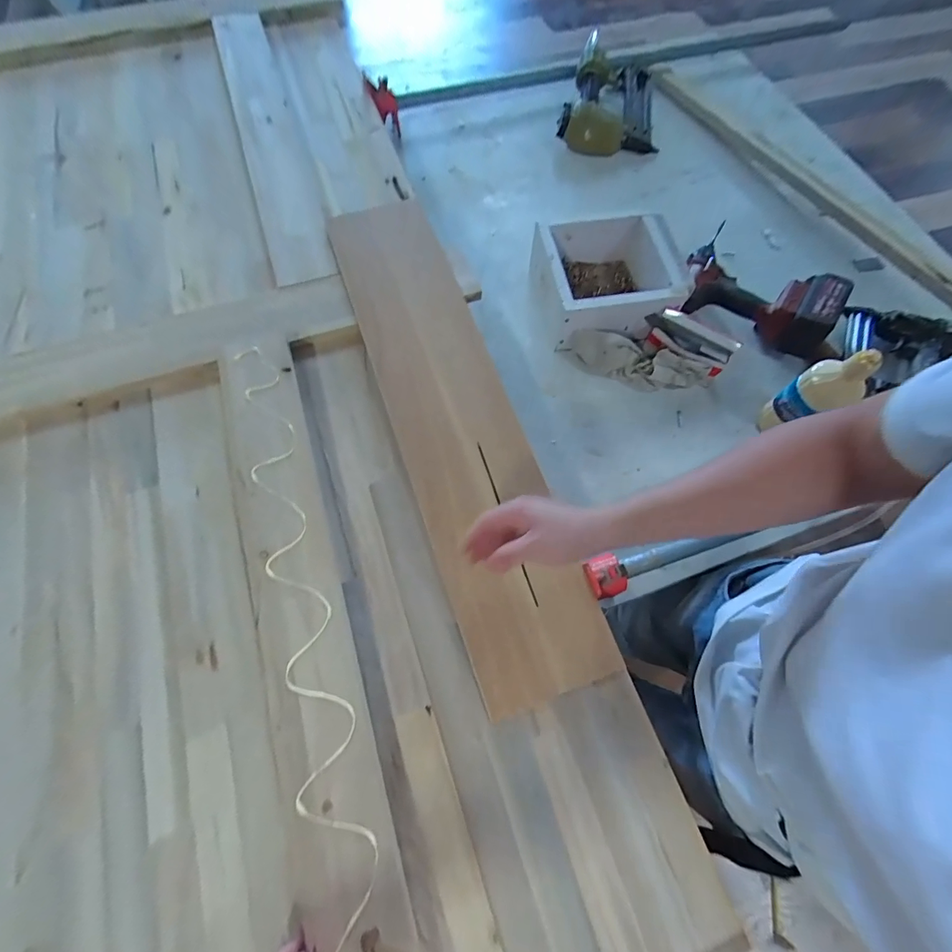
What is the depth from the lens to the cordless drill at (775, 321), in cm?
70.0
